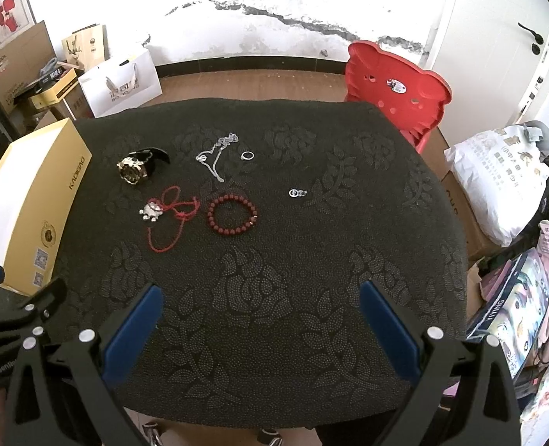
The camera is separated from point column 149, row 160 by 331 millimetres.
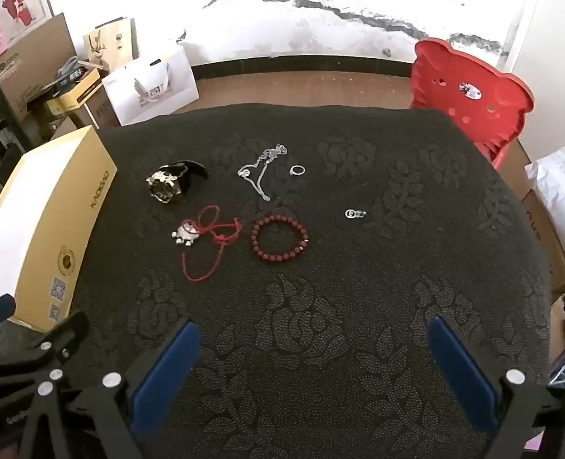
The camera is separated from point column 280, row 110 by 478 millimetres.
